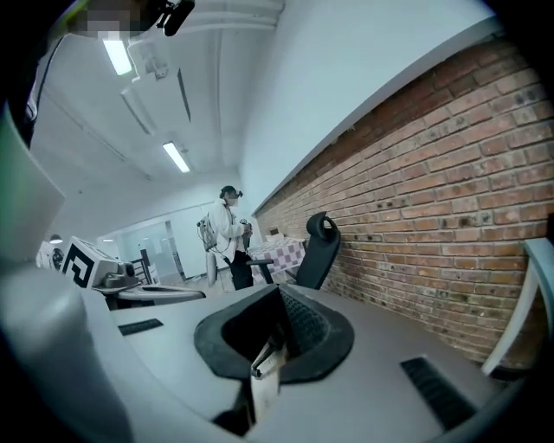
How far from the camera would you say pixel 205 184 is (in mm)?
3608

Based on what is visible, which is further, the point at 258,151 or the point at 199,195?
the point at 199,195

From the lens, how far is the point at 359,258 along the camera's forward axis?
0.808 meters

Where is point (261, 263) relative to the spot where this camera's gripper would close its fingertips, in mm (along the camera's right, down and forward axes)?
(-148, 328, 1005)

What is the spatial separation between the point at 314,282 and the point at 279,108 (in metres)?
1.406

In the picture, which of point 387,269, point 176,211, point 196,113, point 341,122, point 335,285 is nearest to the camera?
point 341,122

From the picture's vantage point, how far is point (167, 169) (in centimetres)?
290.7

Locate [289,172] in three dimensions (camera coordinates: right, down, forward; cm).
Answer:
(9.2, -43.6, 114.8)

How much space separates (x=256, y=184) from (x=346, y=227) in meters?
1.849

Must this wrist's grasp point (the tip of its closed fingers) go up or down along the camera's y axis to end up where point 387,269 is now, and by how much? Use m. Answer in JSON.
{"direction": "down", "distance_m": 0.239}

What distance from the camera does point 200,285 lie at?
2757mm

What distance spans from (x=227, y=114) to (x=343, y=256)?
2.797 meters

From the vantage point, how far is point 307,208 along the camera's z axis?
4.199 ft

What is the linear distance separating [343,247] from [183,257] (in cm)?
412.8

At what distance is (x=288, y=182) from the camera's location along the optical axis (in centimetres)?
148.9

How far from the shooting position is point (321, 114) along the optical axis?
616 mm

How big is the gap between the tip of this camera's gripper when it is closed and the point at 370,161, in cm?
78.1

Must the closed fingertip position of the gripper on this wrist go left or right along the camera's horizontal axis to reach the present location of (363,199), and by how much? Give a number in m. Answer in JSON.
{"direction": "right", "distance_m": 0.504}

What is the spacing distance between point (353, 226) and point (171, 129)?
8.673 ft

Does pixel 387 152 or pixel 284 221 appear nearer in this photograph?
pixel 387 152

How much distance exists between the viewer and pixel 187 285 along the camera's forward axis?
284.6cm

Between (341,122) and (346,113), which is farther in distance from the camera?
(341,122)

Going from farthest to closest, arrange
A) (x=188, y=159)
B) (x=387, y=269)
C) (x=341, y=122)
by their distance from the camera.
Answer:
(x=188, y=159) → (x=387, y=269) → (x=341, y=122)

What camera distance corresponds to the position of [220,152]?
3001 millimetres

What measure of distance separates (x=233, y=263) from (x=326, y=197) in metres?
1.155

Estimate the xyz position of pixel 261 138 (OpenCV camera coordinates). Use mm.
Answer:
(-228, -1067, 1520)

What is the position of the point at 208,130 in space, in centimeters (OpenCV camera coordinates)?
(-143.3, -181.4, 212.6)
